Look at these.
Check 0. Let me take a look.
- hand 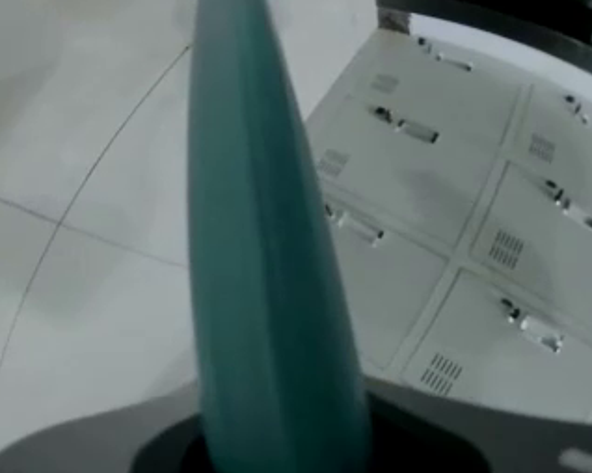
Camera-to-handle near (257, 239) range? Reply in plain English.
Depth: 78 millimeters.
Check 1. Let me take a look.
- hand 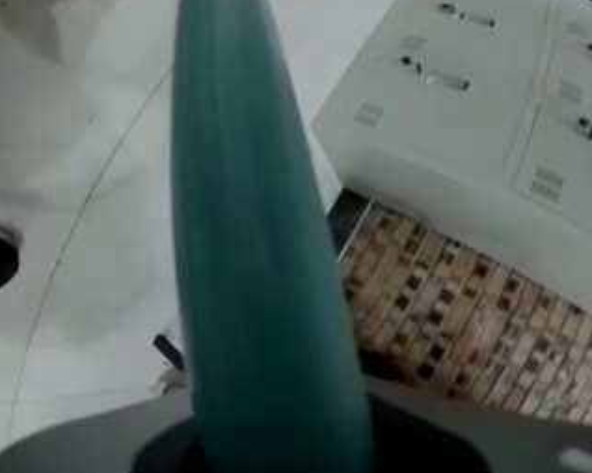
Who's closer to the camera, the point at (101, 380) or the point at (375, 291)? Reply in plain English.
The point at (101, 380).
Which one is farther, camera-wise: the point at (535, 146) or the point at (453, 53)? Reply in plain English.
The point at (453, 53) is the farther one.
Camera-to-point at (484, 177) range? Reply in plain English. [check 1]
520 millimeters, roughly.
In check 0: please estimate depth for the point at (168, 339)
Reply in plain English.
Depth: 689 millimeters.
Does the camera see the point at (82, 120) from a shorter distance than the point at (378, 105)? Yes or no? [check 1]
Yes
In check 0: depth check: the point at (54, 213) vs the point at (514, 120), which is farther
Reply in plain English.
The point at (514, 120) is further.
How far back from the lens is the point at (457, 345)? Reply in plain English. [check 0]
Maybe 480 millimeters.
